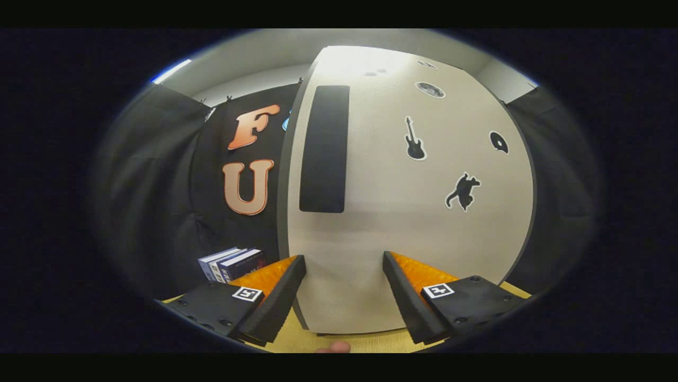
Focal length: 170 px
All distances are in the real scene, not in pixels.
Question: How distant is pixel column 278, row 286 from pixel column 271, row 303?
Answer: 0.9 inches.

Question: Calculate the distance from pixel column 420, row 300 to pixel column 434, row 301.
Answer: 0.4 inches.

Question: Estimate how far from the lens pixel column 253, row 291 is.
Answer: 2.9 inches.

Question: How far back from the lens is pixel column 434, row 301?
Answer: 2.4 inches.

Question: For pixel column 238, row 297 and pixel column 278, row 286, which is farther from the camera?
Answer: Pixel column 278, row 286.

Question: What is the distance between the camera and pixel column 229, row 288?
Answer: 2.8 inches.

